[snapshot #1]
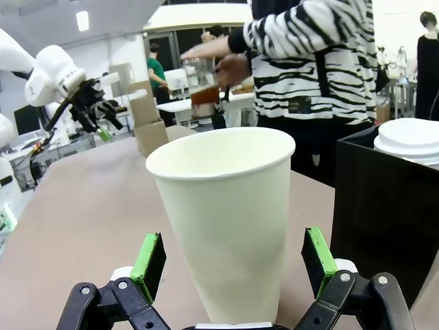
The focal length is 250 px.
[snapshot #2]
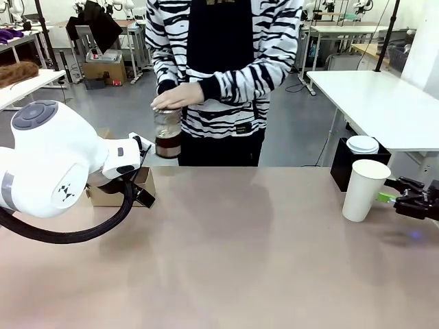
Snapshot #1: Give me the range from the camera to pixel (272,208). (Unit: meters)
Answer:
Approx. 0.128 m.
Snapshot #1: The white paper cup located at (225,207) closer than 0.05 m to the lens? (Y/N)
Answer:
N.
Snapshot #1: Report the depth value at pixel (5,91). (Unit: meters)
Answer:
Approx. 4.452 m.
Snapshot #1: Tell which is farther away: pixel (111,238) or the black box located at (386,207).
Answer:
Pixel (111,238).
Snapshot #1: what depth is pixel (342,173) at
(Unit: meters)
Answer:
Approx. 0.199 m.
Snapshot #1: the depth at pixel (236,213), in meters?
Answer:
Approx. 0.120 m.
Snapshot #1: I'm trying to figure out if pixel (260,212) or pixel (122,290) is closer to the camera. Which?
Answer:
Pixel (122,290).
